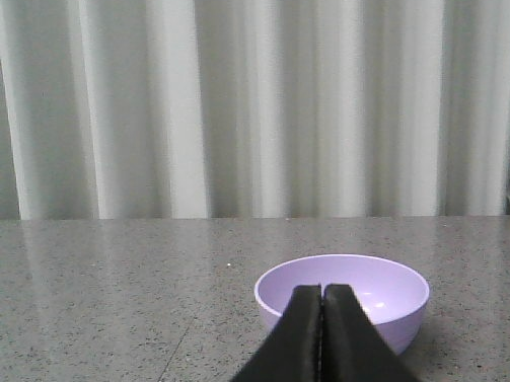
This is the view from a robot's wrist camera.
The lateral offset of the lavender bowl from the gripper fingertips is six centimetres right.
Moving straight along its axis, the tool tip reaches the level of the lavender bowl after twenty-six centimetres.
